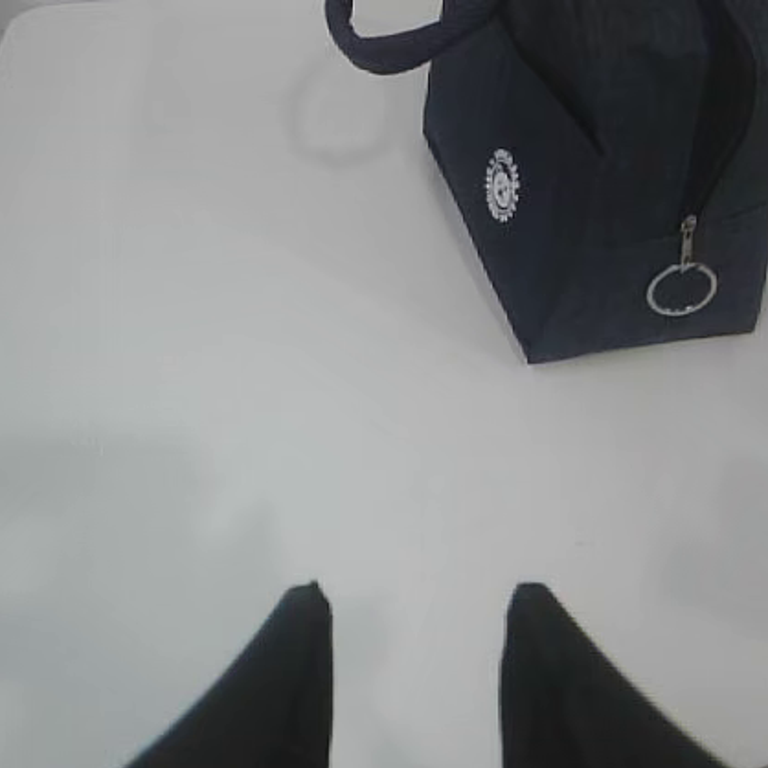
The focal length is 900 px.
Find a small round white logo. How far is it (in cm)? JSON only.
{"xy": [502, 182], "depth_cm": 43.8}
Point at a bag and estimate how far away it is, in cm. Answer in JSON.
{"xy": [616, 138], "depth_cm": 35.1}
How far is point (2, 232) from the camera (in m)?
0.54
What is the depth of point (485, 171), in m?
0.46
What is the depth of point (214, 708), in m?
0.09
